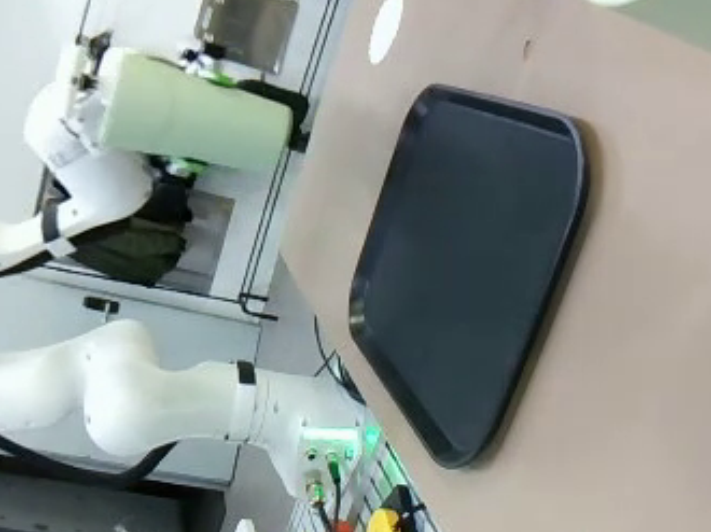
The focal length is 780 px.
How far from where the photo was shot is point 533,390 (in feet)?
1.62

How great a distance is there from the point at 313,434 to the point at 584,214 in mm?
658

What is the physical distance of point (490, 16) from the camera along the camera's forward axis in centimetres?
67.3

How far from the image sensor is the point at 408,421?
25.60 inches

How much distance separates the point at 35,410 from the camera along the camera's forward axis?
3.181 feet

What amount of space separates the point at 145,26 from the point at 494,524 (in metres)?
4.04

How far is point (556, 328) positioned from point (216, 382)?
2.103ft

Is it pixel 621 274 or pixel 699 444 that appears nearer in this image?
pixel 699 444

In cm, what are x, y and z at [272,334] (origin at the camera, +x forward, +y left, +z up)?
(449.8, 48.1, -39.8)

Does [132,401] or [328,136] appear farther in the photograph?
[328,136]

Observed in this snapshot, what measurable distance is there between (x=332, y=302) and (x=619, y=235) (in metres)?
0.50

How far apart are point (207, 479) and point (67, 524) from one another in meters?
1.38

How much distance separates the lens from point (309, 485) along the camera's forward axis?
106.7 centimetres

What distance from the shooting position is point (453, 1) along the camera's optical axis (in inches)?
29.95

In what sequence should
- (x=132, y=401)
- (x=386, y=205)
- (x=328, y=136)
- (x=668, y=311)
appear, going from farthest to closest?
(x=328, y=136) → (x=132, y=401) → (x=386, y=205) → (x=668, y=311)

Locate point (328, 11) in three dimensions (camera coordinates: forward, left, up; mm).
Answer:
(4296, 147, 1455)

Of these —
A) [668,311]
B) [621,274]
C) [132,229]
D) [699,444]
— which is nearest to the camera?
[699,444]

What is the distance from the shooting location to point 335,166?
1.02 m

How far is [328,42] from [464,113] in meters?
3.85

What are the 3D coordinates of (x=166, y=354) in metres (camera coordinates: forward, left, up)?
(4.595, 1.139, -0.524)

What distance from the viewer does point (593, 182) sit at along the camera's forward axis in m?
0.48

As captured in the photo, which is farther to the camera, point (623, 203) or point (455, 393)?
point (455, 393)

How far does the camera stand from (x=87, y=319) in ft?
14.27
